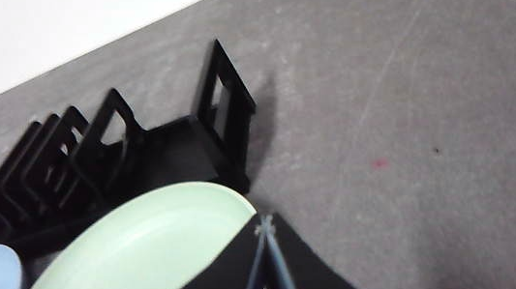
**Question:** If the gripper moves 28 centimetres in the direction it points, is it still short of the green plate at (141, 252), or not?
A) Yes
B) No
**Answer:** B

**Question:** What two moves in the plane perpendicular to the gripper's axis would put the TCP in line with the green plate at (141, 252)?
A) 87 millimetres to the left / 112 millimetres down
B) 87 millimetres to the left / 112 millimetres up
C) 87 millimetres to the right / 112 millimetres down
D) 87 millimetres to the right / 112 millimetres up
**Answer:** A

